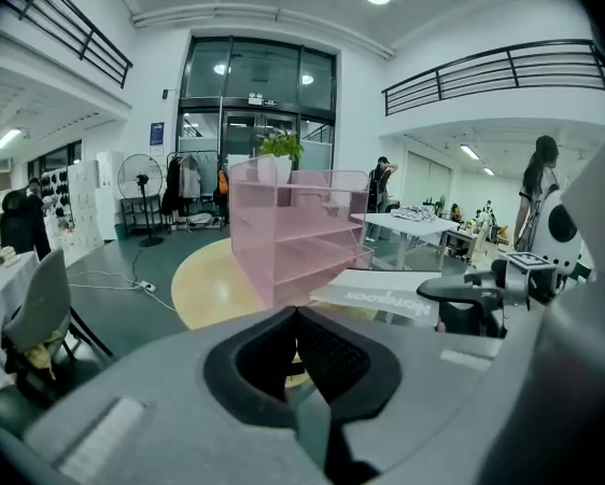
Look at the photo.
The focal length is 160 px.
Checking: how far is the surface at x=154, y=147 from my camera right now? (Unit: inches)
About 79.8 in.
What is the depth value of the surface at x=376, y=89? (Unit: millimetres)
The depth is 2987 mm.
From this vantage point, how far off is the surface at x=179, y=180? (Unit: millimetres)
Somewhere near 2221 mm.
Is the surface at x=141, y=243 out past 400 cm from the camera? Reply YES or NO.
NO.
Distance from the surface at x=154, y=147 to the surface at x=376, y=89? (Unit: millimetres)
Straight line: 5238 mm.
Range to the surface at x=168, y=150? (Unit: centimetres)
Looks like 216.4 cm.
